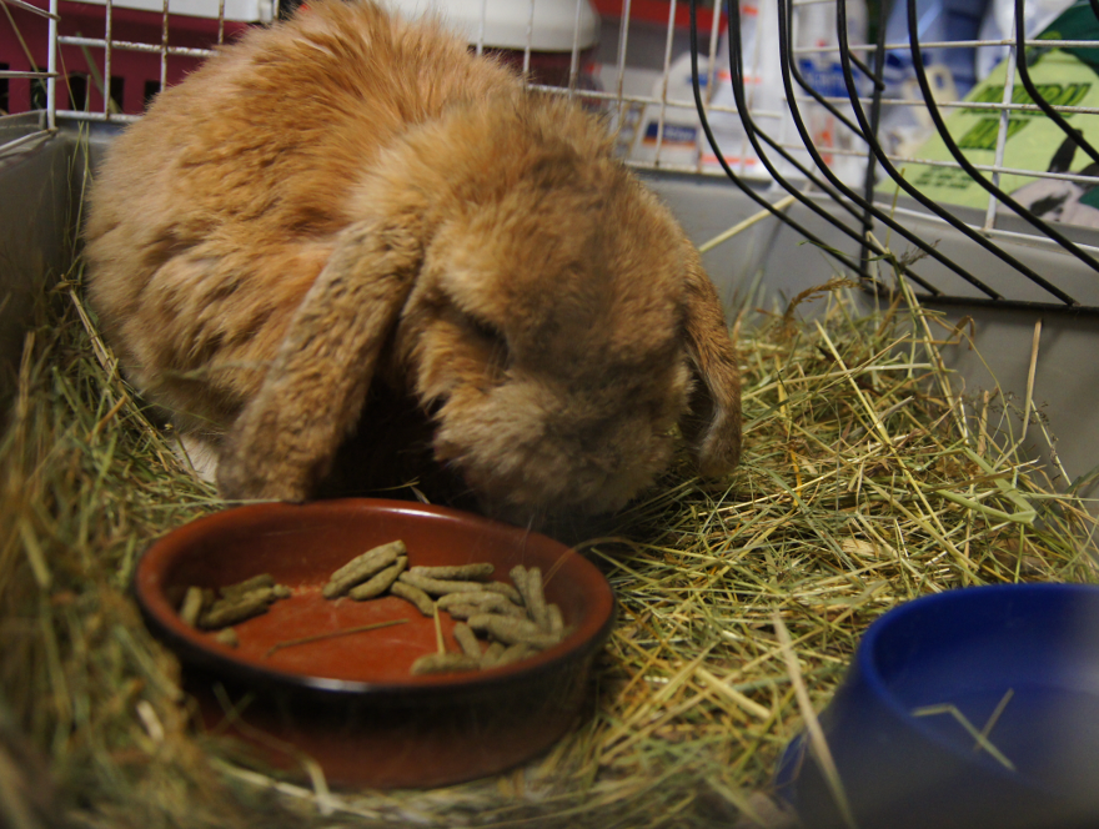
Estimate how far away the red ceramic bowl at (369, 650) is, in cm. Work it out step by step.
Endpoints: (137, 602), (613, 602)
Actual size ≈ 12.7 cm
Size in pixels = 613 - 137 = 476 px
Focal length ≈ 1010 px
Depth = focal length * actual size / size in pixels = 1010 * 12.7 / 476 = 26.9 cm
